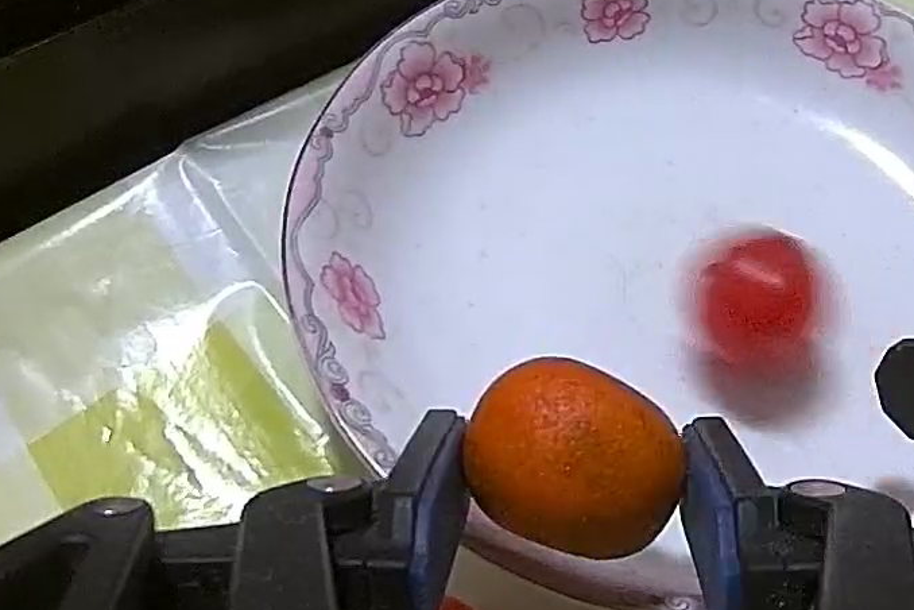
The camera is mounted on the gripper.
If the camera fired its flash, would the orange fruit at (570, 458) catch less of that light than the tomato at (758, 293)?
no

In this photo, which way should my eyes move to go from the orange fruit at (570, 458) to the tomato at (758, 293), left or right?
right

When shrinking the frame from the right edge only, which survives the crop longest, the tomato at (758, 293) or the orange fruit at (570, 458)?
the orange fruit

